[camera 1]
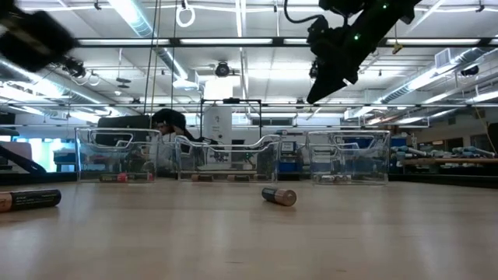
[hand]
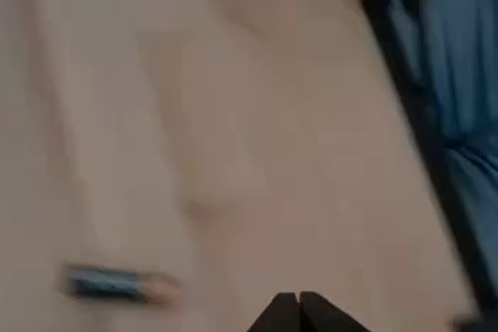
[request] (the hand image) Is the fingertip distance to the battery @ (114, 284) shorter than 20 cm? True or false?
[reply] true
